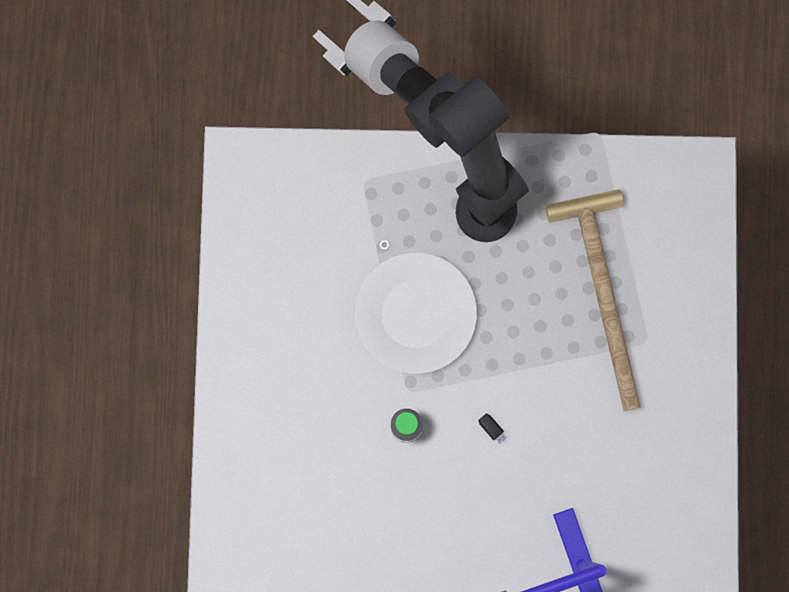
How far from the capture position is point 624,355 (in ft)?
7.586

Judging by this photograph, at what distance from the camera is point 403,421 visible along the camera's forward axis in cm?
221.5

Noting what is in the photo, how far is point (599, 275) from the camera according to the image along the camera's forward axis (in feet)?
7.632

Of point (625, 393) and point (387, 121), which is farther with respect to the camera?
point (387, 121)

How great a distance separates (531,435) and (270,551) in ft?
1.340

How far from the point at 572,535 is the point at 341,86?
1227 millimetres

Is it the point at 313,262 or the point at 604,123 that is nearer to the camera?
the point at 313,262

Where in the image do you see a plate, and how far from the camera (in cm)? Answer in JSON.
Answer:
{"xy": [415, 313], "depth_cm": 234.2}

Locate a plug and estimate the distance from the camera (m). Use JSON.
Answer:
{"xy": [491, 428], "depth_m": 2.315}

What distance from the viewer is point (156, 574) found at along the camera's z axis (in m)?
3.072

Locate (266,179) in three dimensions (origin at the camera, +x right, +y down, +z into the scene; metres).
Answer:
(-0.187, -0.170, 2.374)

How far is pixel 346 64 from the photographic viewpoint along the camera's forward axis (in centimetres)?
219.6

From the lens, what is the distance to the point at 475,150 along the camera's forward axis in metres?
2.014

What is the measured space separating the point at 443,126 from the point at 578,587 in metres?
0.736

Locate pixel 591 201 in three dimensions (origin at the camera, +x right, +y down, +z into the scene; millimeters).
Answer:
(285, -137, 2339)

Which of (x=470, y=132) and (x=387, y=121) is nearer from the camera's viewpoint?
(x=470, y=132)

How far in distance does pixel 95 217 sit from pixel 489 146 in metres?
1.341

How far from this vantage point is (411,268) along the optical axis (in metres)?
2.344

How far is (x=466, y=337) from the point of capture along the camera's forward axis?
2.325 m
